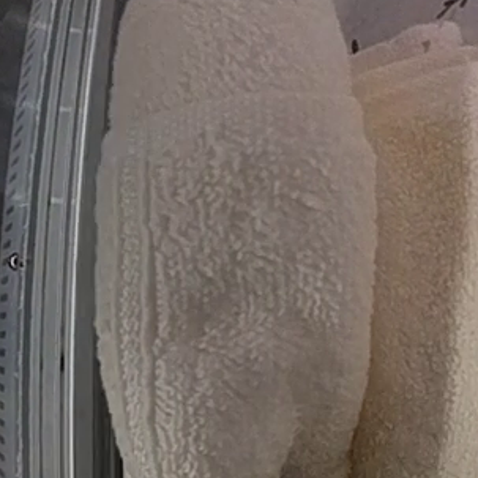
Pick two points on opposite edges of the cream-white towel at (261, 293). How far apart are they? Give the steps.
Physical size: about 4.0 cm
Endpoints: (98, 293), (369, 293)
Size in the image = 369 - 98 = 271 px
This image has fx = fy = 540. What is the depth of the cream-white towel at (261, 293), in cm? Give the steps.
Depth = focal length * physical size / size in the image = 540 * 4.0 / 271 = 8.0 cm
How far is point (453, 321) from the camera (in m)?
0.084
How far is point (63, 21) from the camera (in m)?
0.304
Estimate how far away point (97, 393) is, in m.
0.226
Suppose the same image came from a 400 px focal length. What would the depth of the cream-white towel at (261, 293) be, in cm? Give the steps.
Depth = focal length * physical size / size in the image = 400 * 4.0 / 271 = 5.9 cm
